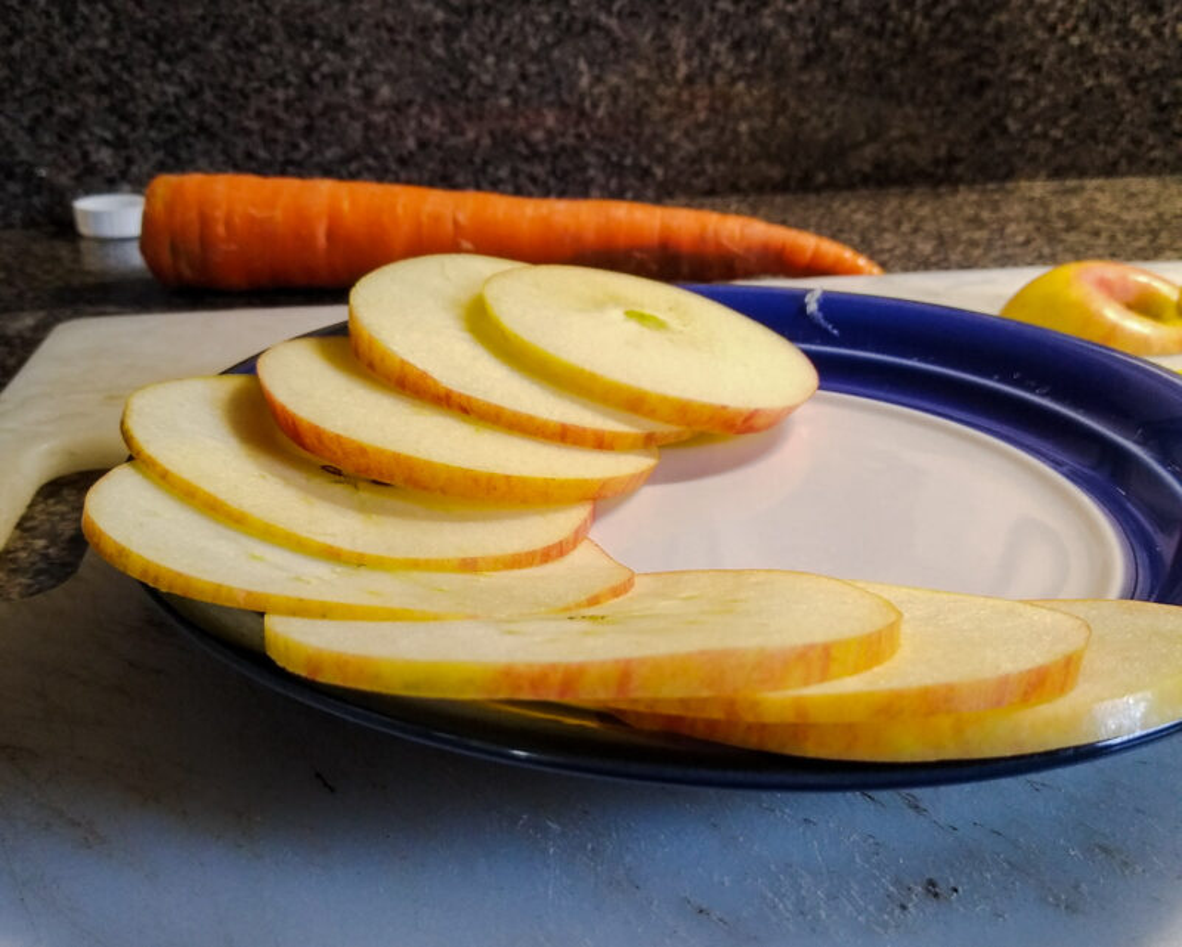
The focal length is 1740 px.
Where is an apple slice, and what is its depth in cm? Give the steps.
Pixel: (610, 641)
Edges: (278, 664), (894, 624)
Apparent size = √((894 − 278)² + (664 − 624)²) = 617 px
True size ≈ 7.8 cm
Distance = focal length × true size ÷ apparent size = 1740 × 7.8 ÷ 617 = 22.0 cm
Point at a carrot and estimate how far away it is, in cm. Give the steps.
Pixel: (448, 222)
Edges: (147, 222), (879, 269)
Apparent size = √((879 − 147)² + (269 − 222)²) = 734 px
True size ≈ 20.5 cm
Distance = focal length × true size ÷ apparent size = 1740 × 20.5 ÷ 734 = 48.6 cm
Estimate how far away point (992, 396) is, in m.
0.335
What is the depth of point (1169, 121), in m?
0.602
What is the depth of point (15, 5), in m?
0.501
